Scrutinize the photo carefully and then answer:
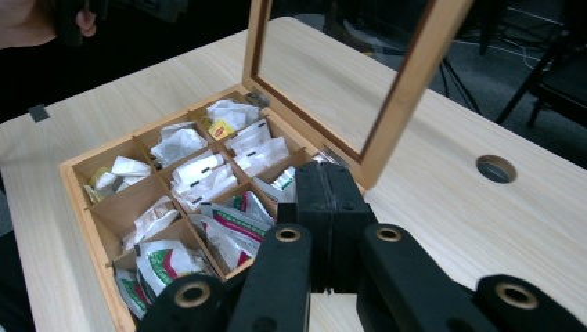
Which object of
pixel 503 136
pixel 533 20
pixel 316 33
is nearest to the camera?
pixel 316 33

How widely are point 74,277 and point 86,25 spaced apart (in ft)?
0.881

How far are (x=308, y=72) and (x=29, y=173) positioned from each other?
0.402 meters

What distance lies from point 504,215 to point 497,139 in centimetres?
13.5

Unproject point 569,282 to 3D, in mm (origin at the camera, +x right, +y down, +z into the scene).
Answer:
(277, 118, 300)

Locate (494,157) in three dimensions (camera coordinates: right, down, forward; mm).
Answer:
(278, -12, 411)

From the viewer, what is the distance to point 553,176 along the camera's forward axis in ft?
1.269

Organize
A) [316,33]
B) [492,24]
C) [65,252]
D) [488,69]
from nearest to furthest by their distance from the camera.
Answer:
[316,33], [65,252], [492,24], [488,69]

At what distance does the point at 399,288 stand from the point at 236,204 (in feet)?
0.792

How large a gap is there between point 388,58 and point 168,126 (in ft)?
0.848

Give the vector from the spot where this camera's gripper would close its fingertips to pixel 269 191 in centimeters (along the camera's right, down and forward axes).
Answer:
(-3.2, 1.9, 17.9)

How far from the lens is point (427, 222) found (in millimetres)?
348

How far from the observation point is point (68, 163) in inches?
12.54

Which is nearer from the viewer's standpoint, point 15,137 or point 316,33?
point 316,33

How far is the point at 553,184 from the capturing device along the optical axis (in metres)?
0.378

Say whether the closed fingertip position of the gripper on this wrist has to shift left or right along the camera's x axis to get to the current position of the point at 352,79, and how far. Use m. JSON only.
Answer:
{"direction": "right", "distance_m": 0.046}

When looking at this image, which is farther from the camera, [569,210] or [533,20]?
[533,20]

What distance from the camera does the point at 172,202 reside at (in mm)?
303

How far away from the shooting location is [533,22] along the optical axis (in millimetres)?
1892

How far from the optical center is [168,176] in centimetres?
31.5

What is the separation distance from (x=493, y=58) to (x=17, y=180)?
208.6 cm

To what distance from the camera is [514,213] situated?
35.2 cm

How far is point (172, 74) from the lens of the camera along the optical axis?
0.558 m

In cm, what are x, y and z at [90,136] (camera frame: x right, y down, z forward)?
(-30.8, -4.5, 45.5)

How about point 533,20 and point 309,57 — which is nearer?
point 309,57

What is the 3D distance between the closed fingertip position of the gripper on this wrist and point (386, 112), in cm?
16.4

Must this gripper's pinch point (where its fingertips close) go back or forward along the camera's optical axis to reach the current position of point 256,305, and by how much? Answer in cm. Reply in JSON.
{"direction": "back", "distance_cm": 6.2}
